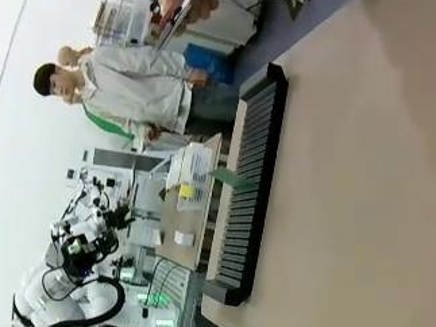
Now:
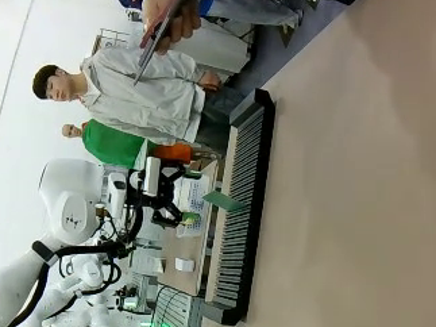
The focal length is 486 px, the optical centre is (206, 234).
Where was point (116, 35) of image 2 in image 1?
[121, 2]
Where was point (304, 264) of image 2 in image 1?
[314, 247]
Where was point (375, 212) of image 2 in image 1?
[394, 200]
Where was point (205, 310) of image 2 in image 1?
[206, 287]
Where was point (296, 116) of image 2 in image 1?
[308, 96]
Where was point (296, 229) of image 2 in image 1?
[306, 210]
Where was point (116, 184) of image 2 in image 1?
moved
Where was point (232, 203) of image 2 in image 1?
[239, 179]
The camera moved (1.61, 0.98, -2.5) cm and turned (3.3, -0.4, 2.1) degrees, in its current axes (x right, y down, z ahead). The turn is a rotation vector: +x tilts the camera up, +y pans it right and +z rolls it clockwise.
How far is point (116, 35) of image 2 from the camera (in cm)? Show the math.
Match in image 1: (121, 2)
Lens distortion: too large to triangulate
Depth by eye ≈ 578.1 cm
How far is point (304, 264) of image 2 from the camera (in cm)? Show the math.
Match in image 1: (314, 247)
Lens distortion: small
Without the rotation = (314, 247) rotated by (-3.3, 0.4, -2.1) degrees = (319, 271)
Shift in x = 319 − 304 = 15 px
Pixels from centre = 319 − 206 = 113 px
Depth = (focal length × move right − pixels from centre × move ahead) ÷ shift = (486 × 1.61 − 113 × (-2.5)) ÷ 15 = (782.46 − (-282.5)) ÷ 15 = 1064.96 ÷ 15 = 71.0 cm
